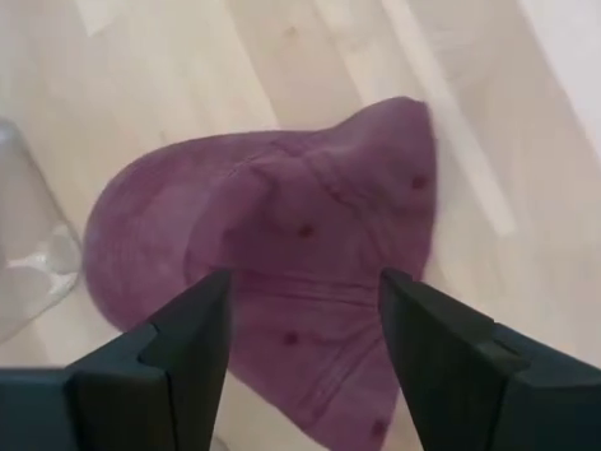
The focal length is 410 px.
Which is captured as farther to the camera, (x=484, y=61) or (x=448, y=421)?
(x=484, y=61)

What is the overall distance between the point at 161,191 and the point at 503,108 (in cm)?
19.4

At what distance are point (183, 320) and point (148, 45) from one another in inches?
9.80

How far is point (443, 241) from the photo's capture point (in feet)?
0.78

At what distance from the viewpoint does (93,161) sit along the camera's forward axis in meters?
0.28

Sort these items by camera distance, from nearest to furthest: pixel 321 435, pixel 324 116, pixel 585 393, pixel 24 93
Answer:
pixel 585 393 → pixel 321 435 → pixel 324 116 → pixel 24 93

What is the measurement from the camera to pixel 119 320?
0.24 m

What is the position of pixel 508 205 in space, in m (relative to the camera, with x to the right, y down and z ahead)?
(0.112, -0.011, 0.231)

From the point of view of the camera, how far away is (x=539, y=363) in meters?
0.06

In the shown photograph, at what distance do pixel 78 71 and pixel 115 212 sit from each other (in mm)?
117

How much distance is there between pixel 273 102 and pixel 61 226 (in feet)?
0.58

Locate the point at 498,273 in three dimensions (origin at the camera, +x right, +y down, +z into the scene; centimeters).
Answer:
(10.8, 2.6, 23.4)

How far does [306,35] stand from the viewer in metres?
0.24

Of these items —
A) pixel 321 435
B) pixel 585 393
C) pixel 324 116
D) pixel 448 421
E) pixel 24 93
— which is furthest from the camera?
pixel 24 93

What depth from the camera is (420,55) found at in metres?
0.23

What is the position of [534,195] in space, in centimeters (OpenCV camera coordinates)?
(12.4, -1.6, 22.8)

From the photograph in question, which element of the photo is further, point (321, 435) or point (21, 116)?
point (21, 116)

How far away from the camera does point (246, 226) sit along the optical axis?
0.681ft

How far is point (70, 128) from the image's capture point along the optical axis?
10.99 inches

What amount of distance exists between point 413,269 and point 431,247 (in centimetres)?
1.6

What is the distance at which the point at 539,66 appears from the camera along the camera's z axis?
0.733 ft

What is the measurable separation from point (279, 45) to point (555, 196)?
6.93 inches

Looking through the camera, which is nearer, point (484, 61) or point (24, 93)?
point (484, 61)
